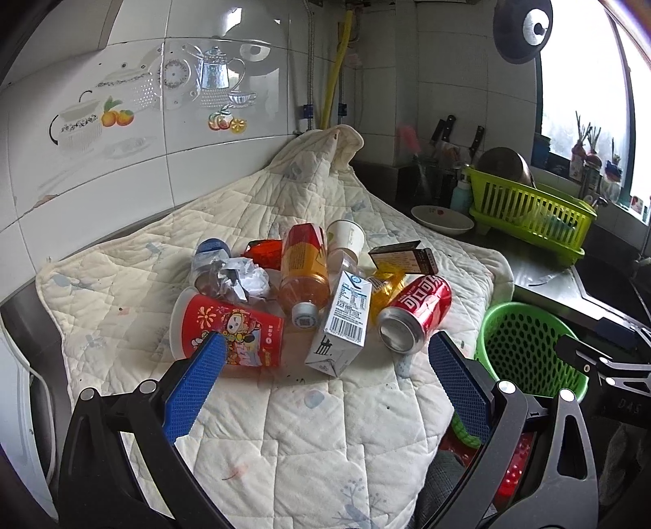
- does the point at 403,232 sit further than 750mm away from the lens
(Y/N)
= N
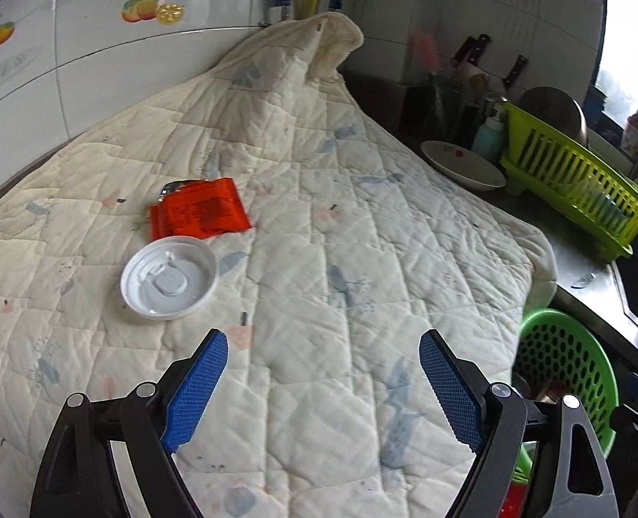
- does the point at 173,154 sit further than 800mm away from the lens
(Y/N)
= N
